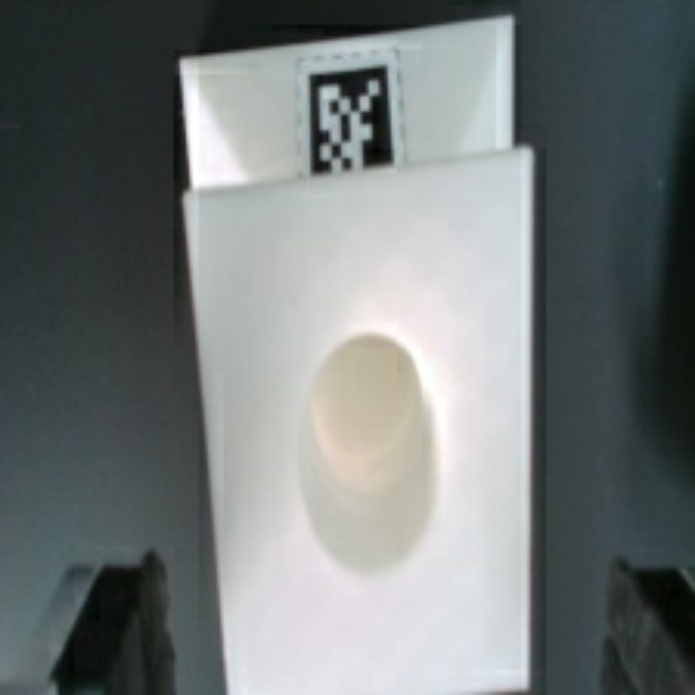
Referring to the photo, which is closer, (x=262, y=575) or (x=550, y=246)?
(x=262, y=575)

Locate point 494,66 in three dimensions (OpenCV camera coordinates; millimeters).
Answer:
(38, -42, 132)

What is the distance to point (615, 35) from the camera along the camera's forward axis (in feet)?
0.45

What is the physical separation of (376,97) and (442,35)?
21 millimetres

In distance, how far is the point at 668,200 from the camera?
0.14 meters

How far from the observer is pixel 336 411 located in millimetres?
106

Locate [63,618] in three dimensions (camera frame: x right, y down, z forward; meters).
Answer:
(-0.042, 0.022, 0.071)

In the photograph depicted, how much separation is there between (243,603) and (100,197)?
0.289 feet

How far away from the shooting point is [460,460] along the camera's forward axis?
0.282 feet

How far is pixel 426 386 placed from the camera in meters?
0.09

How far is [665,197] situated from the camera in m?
0.14

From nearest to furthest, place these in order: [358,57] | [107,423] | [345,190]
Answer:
[345,190]
[358,57]
[107,423]

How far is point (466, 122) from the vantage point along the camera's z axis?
0.424ft

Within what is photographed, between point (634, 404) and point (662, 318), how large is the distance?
0.055 feet

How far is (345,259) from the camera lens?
8.1 cm

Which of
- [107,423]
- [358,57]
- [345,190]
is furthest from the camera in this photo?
[107,423]

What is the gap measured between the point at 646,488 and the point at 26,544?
0.20 metres

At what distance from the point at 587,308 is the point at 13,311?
0.17m

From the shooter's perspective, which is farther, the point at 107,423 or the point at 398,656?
the point at 107,423

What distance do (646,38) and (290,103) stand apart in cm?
10.0

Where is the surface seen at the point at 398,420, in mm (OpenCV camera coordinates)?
(10, 10, 108)

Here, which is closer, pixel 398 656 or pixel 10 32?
pixel 398 656

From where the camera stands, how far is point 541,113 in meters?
0.14
